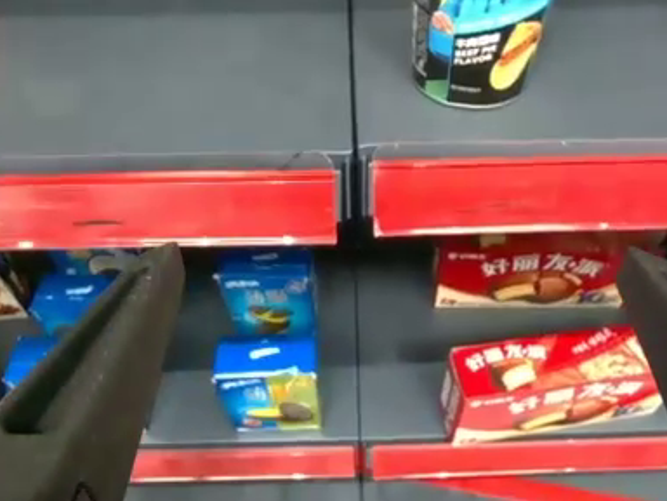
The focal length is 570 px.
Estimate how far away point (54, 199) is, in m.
0.29
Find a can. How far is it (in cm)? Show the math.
Pixel: (480, 6)
Edge pixels: (414, 38), (539, 38)
Span in pixels = 539 - 414 = 125 px
Physical span ≈ 6.5 cm
Depth = focal length · physical span / span in pixels = 570 · 6.5 / 125 = 29.6 cm
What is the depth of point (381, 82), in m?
0.33
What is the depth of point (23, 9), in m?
0.39
